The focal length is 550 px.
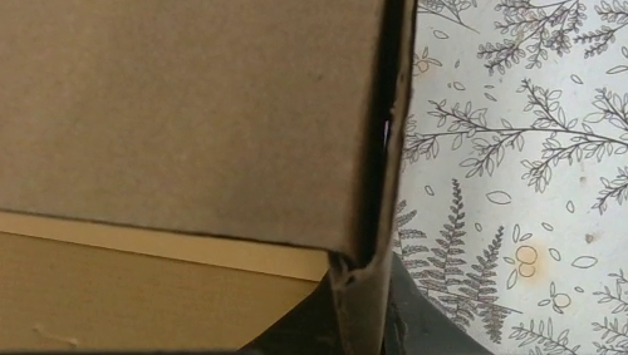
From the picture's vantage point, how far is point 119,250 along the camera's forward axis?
23.3 centimetres

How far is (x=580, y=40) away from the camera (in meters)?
0.223

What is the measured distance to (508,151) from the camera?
0.225m

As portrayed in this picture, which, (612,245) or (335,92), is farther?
(612,245)

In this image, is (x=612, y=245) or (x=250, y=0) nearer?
(x=250, y=0)

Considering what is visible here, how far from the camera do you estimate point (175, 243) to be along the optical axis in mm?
229

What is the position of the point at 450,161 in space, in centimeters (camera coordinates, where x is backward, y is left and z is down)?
(-22.8, -5.9, -0.7)

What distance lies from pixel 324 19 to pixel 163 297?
0.181 m

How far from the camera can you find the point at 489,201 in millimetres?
225

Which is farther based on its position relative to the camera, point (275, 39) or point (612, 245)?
point (612, 245)

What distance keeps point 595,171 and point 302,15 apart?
19.4cm

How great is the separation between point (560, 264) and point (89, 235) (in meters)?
0.197

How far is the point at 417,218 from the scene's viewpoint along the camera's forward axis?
0.229 metres

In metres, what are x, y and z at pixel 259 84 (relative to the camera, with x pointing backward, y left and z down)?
(-0.066, 0.006, -0.011)

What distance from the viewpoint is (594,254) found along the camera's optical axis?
217 millimetres

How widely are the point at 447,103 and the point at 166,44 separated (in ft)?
0.589

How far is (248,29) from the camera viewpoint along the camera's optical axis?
6.8 centimetres

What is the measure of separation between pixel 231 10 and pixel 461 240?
0.180 meters

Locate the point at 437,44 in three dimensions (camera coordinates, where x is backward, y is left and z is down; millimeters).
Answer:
(-232, -54, -57)

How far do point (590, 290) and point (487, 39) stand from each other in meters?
0.116

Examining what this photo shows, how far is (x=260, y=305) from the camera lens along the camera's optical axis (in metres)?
0.222
